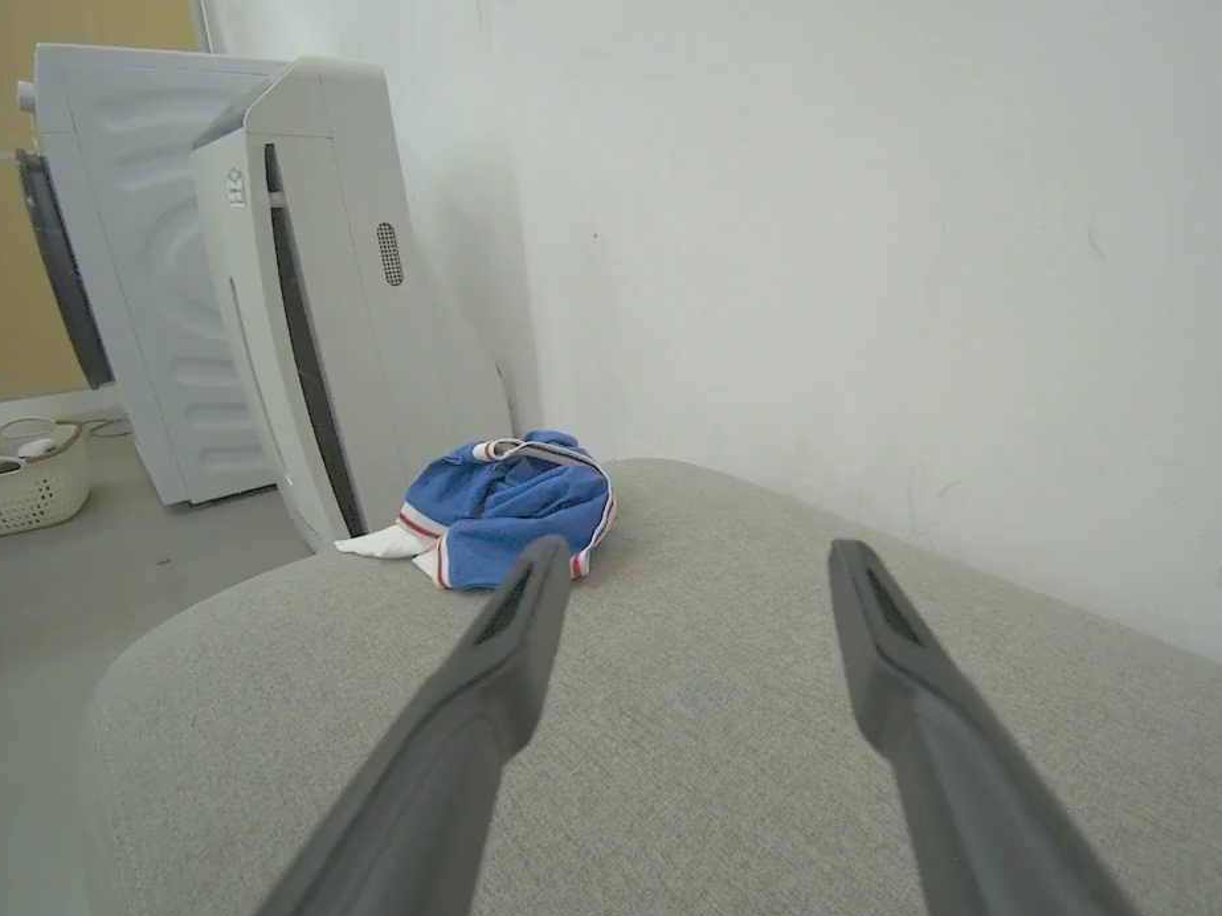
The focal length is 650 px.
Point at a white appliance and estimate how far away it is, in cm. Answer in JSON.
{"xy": [121, 103], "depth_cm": 114.0}
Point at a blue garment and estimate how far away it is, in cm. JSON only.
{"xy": [515, 491], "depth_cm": 45.0}
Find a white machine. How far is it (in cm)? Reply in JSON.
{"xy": [374, 392], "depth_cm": 96.3}
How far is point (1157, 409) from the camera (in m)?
0.487
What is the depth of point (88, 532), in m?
1.375
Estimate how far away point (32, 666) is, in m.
0.972
